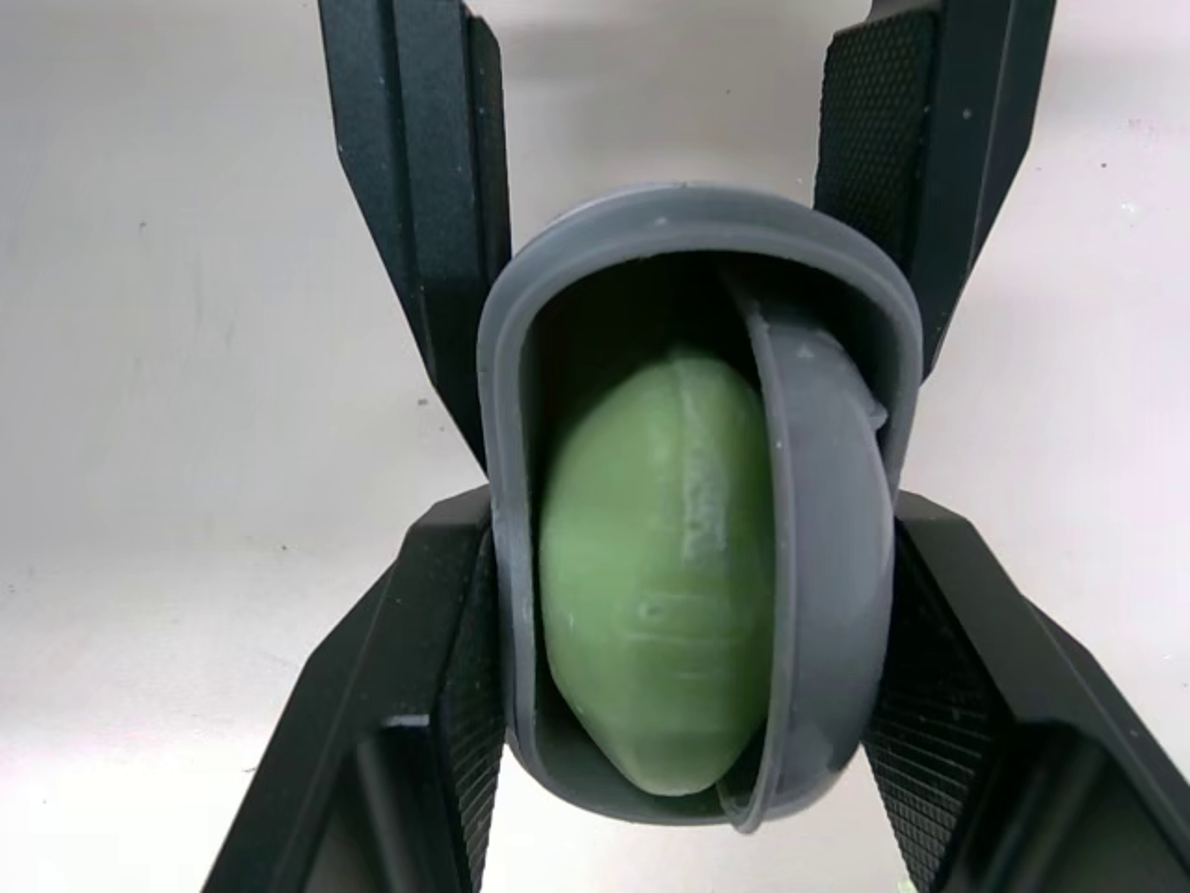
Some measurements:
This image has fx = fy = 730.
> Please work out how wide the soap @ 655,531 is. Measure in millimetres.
21
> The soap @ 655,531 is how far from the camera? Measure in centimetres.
5.8
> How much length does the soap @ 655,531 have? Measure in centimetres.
3.9
